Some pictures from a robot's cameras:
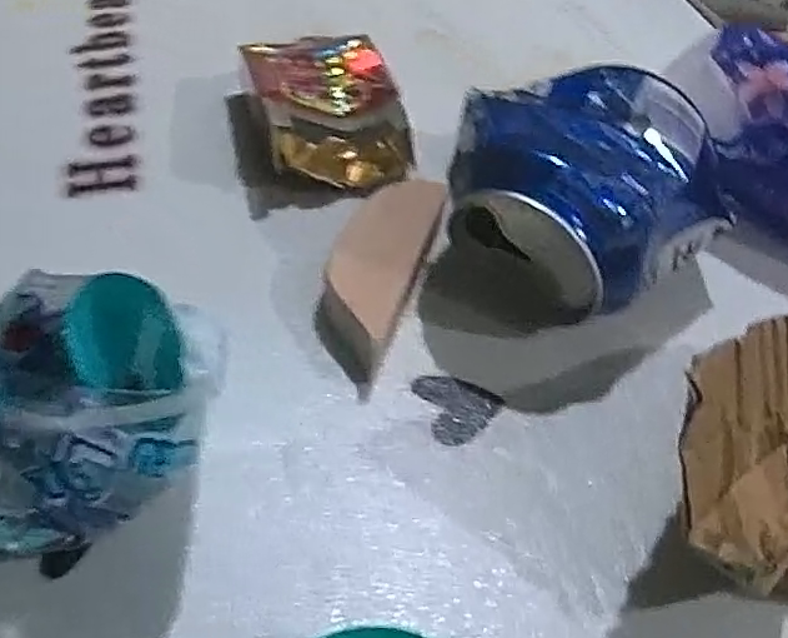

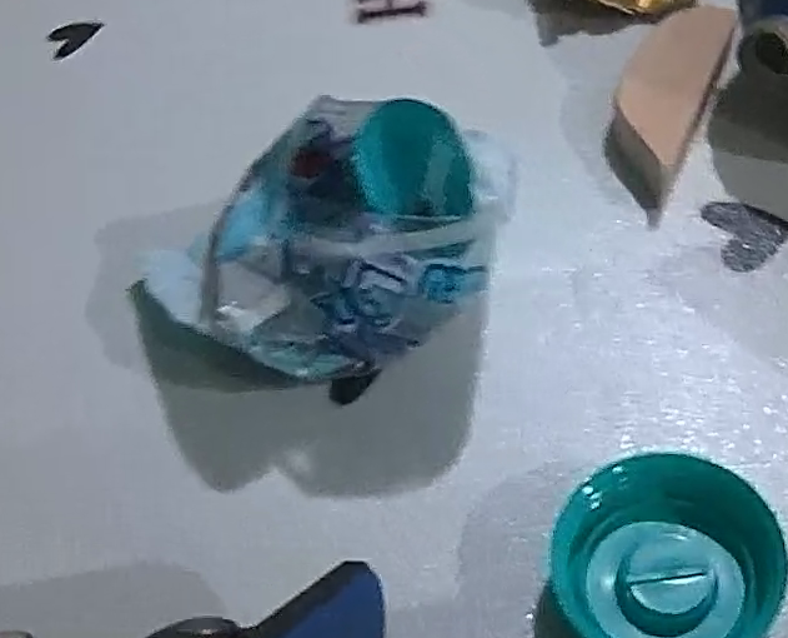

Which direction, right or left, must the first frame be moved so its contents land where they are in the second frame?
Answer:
right
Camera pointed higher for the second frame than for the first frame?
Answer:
no
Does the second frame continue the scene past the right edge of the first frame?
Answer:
no
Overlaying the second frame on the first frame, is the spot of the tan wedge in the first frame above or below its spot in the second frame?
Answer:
below
